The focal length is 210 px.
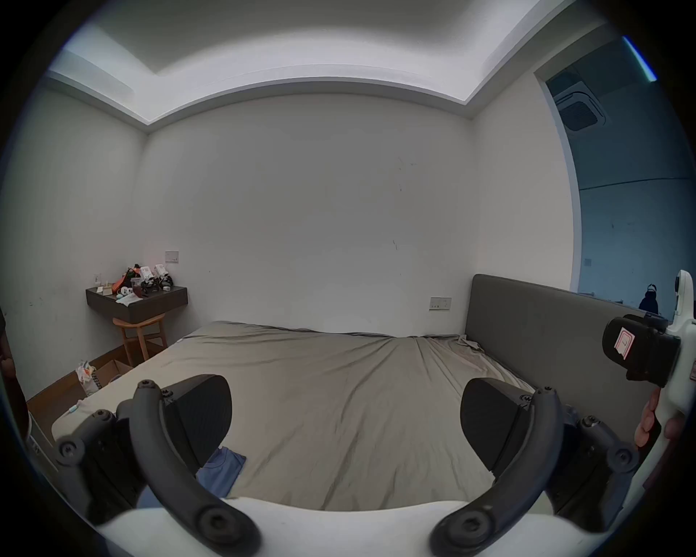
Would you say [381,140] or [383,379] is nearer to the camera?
[383,379]

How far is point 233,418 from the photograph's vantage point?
1.732ft

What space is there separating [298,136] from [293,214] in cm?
60.3

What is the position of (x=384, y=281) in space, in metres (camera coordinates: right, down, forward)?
(0.249, 0.013, 1.394)

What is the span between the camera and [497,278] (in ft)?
3.601

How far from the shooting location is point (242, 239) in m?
1.325

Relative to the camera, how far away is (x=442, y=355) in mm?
1135

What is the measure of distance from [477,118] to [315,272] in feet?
6.090

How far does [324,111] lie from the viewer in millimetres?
1213

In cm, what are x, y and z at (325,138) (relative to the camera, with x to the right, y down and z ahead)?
(-16.4, -100.4, 124.7)

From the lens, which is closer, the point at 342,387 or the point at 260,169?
the point at 342,387

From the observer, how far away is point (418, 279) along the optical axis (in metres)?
1.398

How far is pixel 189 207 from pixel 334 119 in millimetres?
1317

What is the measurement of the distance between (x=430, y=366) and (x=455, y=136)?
5.566 ft

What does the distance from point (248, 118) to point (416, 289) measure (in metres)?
1.885

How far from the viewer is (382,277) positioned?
138.9 cm

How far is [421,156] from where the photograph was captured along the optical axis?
128.0 centimetres

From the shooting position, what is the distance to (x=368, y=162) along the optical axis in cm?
128.1

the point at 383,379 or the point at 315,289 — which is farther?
the point at 315,289

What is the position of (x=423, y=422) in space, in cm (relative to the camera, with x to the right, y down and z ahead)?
(26.9, 51.4, 59.4)

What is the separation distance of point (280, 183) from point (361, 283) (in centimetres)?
89.1
